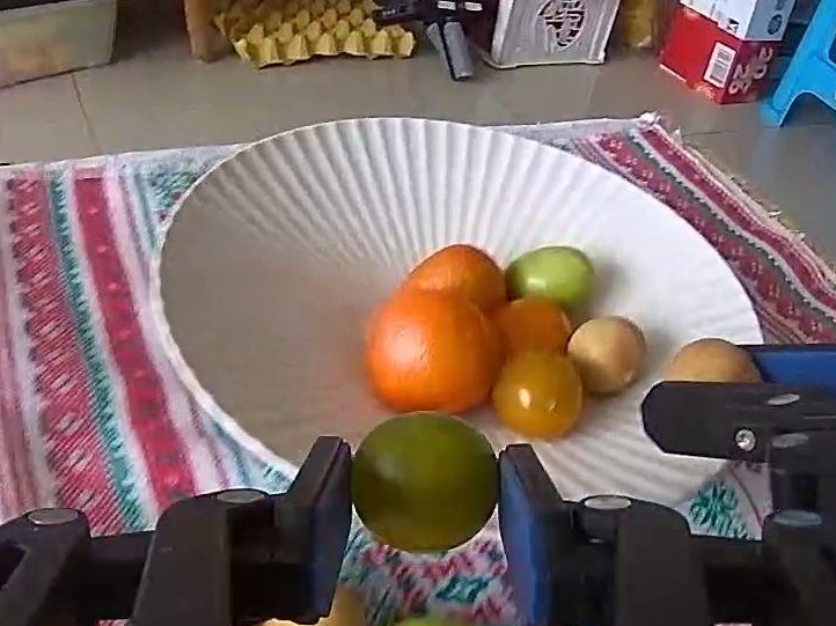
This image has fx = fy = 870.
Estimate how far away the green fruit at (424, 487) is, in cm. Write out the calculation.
True size ≈ 2.5 cm
Edge pixels: (424, 413), (424, 552)
Size in pixels = 552 - 413 = 139 px
Depth = focal length × true size / size in pixels = 870 × 2.5 / 139 = 15.6 cm
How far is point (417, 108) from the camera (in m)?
1.214
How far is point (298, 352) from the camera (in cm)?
28.3
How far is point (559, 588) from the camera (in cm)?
9.9
